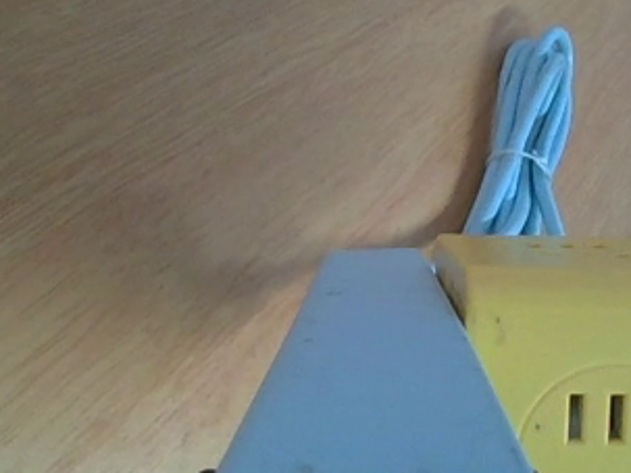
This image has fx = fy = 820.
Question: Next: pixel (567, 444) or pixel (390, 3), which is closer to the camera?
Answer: pixel (567, 444)

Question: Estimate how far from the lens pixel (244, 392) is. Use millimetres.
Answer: 247

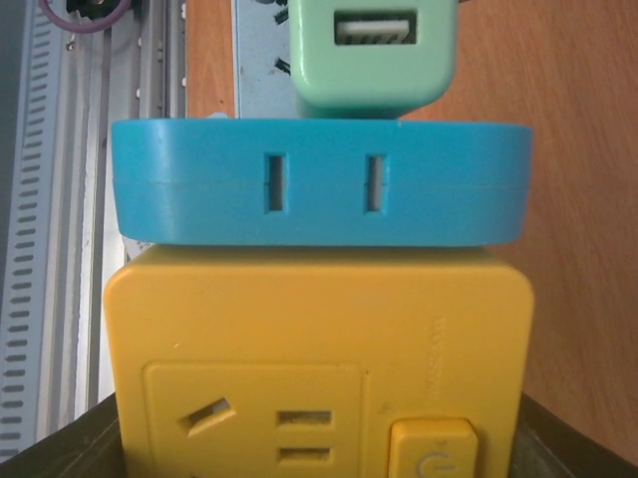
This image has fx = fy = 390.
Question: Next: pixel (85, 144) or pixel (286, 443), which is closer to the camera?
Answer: pixel (286, 443)

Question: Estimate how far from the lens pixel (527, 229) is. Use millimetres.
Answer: 238

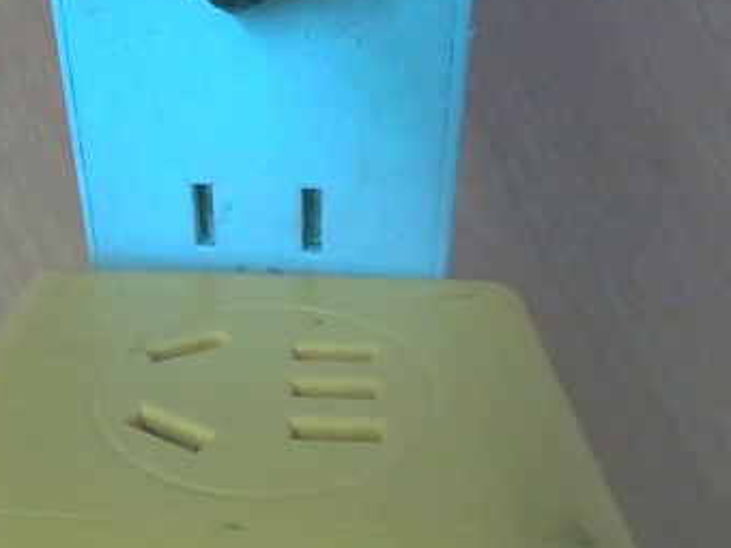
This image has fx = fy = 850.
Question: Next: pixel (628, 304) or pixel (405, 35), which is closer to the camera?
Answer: pixel (405, 35)

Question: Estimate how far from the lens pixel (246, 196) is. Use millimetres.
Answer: 97

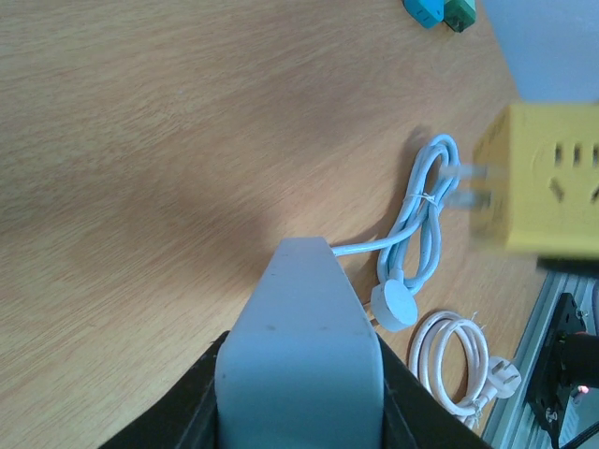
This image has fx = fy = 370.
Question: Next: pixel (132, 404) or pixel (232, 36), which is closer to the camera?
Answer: pixel (132, 404)

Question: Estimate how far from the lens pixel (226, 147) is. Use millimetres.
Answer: 242

